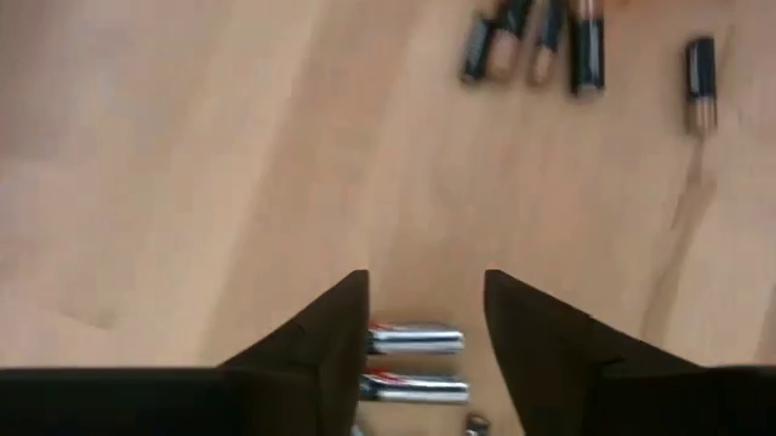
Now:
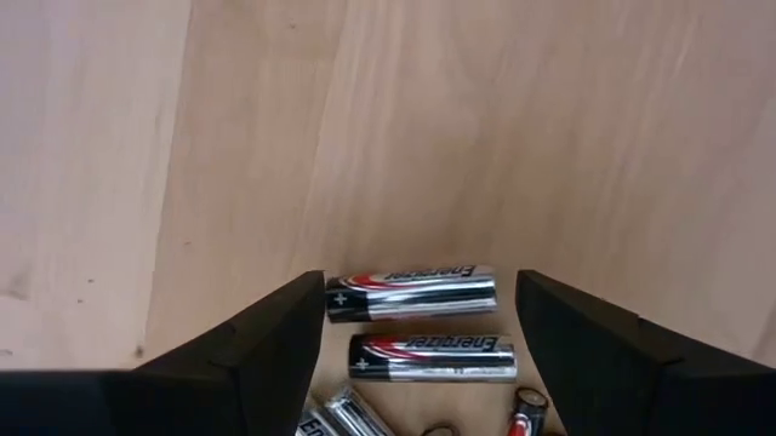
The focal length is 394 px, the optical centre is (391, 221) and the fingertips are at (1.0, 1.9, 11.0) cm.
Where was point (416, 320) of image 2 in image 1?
[402, 359]
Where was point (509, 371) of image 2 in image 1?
[463, 395]
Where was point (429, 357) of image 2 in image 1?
[411, 385]
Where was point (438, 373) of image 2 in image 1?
[416, 395]
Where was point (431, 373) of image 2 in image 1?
[411, 395]
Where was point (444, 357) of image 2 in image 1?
[420, 385]
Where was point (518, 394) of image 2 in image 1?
[469, 417]
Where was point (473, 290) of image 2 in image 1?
[441, 337]
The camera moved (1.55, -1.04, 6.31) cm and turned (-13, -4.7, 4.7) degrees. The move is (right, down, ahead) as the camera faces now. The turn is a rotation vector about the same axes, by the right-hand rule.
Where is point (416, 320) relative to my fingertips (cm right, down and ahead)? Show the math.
In image 1: (402, 359)
Lens distortion: small
Without the rotation = (402, 359) rotated by (13, 4.7, -4.7) degrees = (440, 263)
Disparity in y = 263 - 320 = -57 px
Pixels from centre = 263 - 221 = 42 px
Depth = (focal length · move down - pixels from centre · move ahead) / disparity = (394 · (-1.04) - 42 · 6.31) / (-57) = (-409.76 - 265.02) / (-57) = -674.78 / (-57) = 11.8 cm
Right of the camera = (x - centre x) · depth / focal length = (416 - 391) · 11.8 / 394 = 0.7 cm
Down from the camera = (y - centre y) · depth / focal length = (320 - 221) · 11.8 / 394 = 3.0 cm
Offset = (right, down, depth) - fingertips = (0.7, 3.0, 11.8) - (1.0, 1.9, 11.0) = (-0.3, 1.1, 0.8) cm
Between the fingers? maybe
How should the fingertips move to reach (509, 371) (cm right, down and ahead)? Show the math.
In image 1: (463, 395)
Lens distortion: small
Without the rotation = (463, 395) rotated by (13, 4.7, -4.7) degrees = (501, 291)
Disparity in y = 291 - 371 = -80 px
Pixels from centre = 291 - 221 = 70 px
Depth = (focal length · move down - pixels from centre · move ahead) / disparity = (394 · (-1.04) - 70 · 6.31) / (-80) = (-409.76 - 441.7) / (-80) = -851.46 / (-80) = 10.6 cm
Right of the camera = (x - centre x) · depth / focal length = (509 - 391) · 10.6 / 394 = 3.2 cm
Down from the camera = (y - centre y) · depth / focal length = (371 - 221) · 10.6 / 394 = 4.0 cm
Offset = (right, down, depth) - fingertips = (3.2, 4.0, 10.6) - (1.0, 1.9, 11.0) = (2.2, 2.1, -0.4) cm
Between the fingers? no
